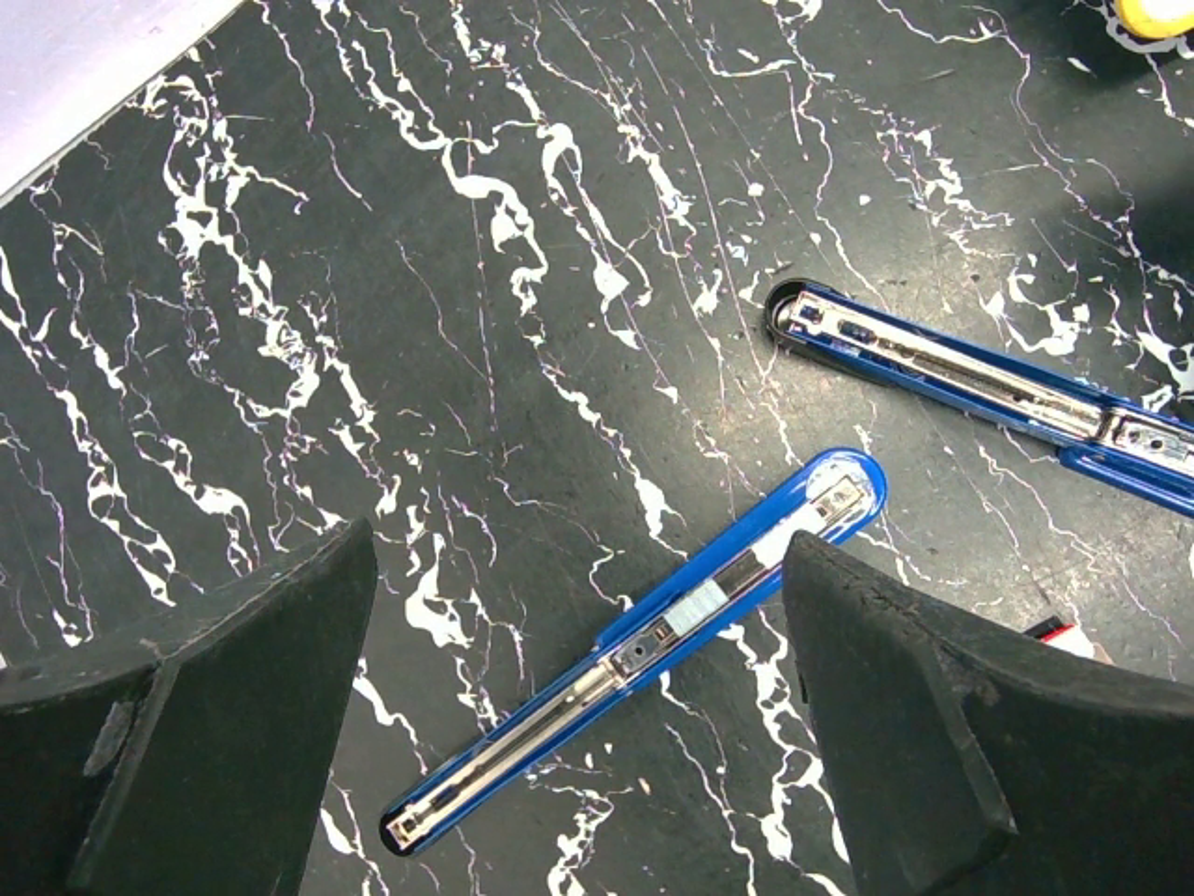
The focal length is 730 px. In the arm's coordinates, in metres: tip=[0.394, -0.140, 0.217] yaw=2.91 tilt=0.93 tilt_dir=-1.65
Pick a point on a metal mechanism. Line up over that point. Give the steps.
Metal mechanism: at (840, 490)
Spot straight below the gripper: (667, 512)
Gap right in the image ≈ 0.077 m
Gap up in the image ≈ 0.011 m
Image right, in the arm's axes = (cos(yaw), sin(yaw)) = (cos(2.91), sin(2.91)) = (-0.973, 0.230)
Image up, in the arm's axes = (-sin(yaw), cos(yaw)) = (-0.230, -0.973)
Move = gap right * image right + gap up * image up = 0.077 * (-0.973, 0.230) + 0.011 * (-0.230, -0.973) = (-0.077, 0.007) m
New position = tip + move = (0.394, -0.140) + (-0.077, 0.007) = (0.317, -0.133) m
Distance to move = sqrt((-0.077)^2 + 0.007^2) = 0.077 m
Lined up before moving (within 0.02 m)? 0.077 >= 0.02, so no
